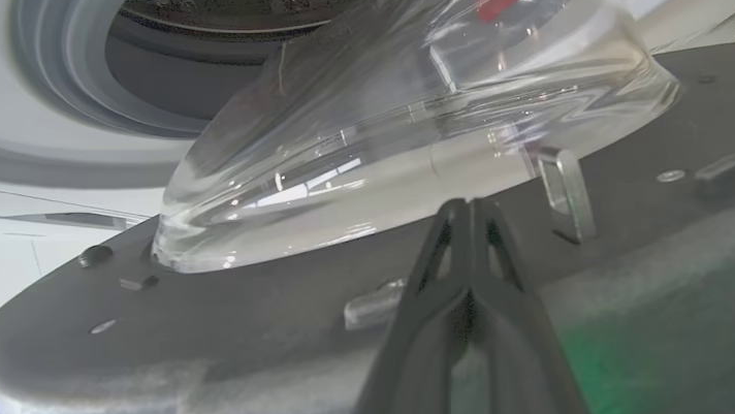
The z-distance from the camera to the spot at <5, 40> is 20.2 centimetres.
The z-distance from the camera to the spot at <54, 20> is 19.7 centimetres.
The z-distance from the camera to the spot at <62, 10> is 19.3 centimetres.
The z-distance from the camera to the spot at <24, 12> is 19.0 centimetres.
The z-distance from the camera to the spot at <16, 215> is 36.6 centimetres.
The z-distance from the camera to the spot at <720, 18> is 42.4 centimetres.
